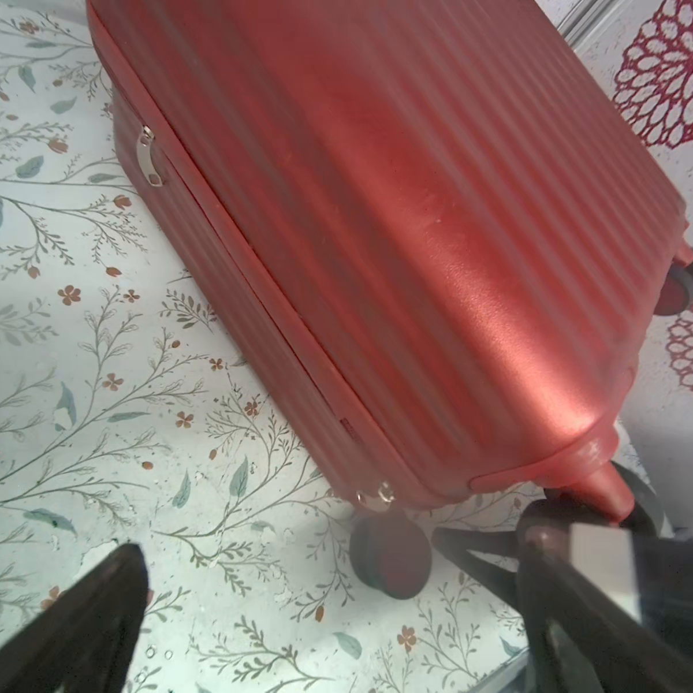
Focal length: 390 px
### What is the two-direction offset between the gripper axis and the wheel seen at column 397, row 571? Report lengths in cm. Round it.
5 centimetres to the right, then 23 centimetres down.

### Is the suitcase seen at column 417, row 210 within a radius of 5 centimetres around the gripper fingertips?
No.

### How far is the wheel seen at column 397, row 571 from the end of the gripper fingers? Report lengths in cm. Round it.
Approximately 28 centimetres.

